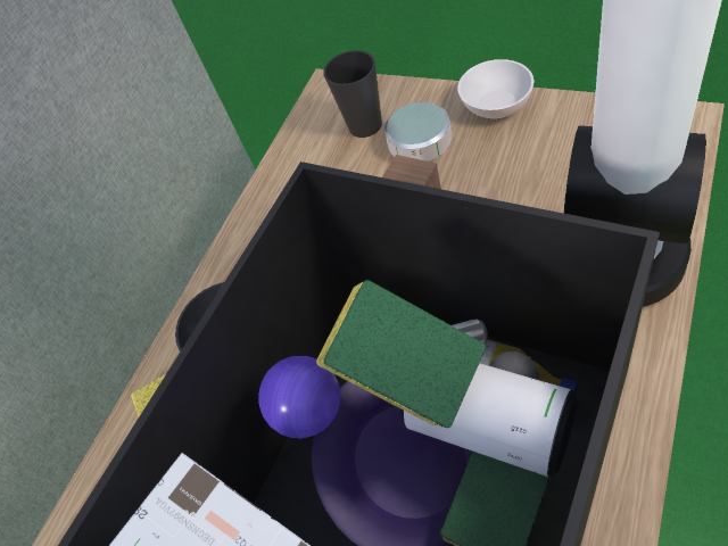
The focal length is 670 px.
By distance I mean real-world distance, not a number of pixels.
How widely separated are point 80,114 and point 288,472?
22.85 inches

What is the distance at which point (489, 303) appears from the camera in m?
0.643

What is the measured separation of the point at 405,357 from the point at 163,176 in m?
0.753

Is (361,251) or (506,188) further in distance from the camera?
(506,188)

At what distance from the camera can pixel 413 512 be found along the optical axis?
0.552 m

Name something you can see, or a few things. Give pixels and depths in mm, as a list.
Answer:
- sponge (402, 354): 472 mm
- cup (355, 94): 849 mm
- can (510, 420): 480 mm

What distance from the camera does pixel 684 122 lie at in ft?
1.711

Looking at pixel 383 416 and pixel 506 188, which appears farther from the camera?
pixel 506 188

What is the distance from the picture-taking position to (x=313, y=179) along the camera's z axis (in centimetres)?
59.6

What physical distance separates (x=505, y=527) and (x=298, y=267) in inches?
11.15

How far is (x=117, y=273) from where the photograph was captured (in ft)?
3.428

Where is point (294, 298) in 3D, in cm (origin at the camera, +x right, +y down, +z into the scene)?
(-6.6, 2.4, 62.8)

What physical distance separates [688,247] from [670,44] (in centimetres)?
28.3

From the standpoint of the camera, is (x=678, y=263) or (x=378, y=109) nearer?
(x=678, y=263)

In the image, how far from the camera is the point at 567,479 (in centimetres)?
60.2

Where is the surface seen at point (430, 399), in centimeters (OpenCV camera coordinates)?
(4.7, 8.9, 47.2)

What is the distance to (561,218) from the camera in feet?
1.639

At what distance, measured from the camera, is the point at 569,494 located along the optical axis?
595 millimetres
